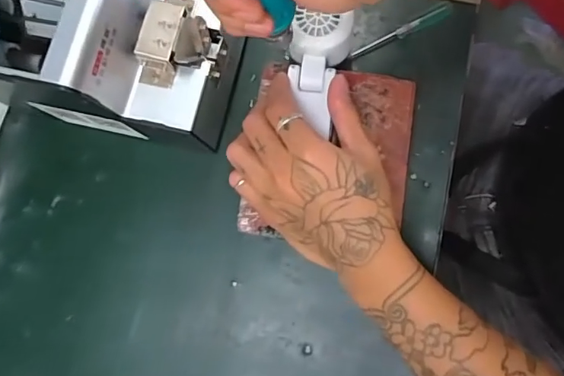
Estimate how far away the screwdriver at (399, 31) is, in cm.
44.7
